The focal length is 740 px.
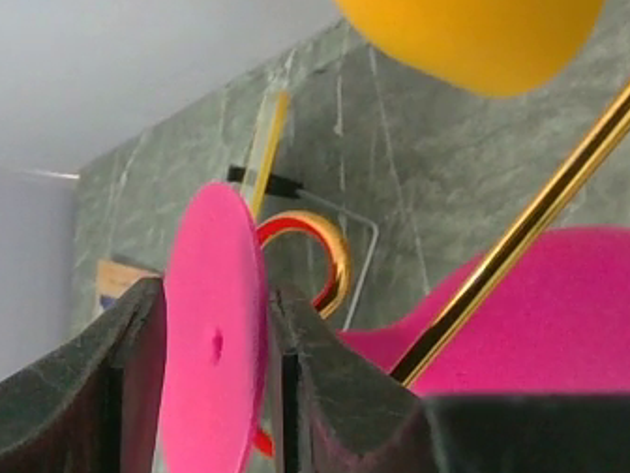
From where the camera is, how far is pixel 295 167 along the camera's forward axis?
2.016 ft

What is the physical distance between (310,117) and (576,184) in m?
0.503

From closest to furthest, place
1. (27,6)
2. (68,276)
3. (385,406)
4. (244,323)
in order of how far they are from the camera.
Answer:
(385,406) → (244,323) → (27,6) → (68,276)

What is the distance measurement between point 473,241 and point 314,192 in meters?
0.160

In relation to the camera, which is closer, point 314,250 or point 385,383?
point 385,383

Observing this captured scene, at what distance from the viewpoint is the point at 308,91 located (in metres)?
0.614

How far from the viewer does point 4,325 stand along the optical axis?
901 mm

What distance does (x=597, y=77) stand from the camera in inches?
16.66

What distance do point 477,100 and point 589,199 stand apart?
10.4 cm

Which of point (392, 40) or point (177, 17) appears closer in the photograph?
point (392, 40)

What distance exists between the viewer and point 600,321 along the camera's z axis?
20.2cm

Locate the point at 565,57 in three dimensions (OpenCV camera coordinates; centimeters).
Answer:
(9.4, -6.8, 28.6)

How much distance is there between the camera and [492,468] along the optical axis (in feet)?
0.111

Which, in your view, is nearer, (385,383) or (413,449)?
(413,449)

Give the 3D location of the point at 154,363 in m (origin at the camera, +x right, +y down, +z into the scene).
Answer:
(-0.029, 0.023, 0.132)

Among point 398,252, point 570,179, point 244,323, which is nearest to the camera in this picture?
point 570,179

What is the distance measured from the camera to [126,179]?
33.41 inches

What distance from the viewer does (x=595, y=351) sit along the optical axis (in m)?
0.199

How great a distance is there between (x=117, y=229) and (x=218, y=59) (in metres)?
0.281

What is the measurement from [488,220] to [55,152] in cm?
61.5

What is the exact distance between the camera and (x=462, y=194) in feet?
1.584

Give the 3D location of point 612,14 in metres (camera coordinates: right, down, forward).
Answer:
(0.164, -0.124, 0.419)

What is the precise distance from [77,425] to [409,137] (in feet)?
1.523
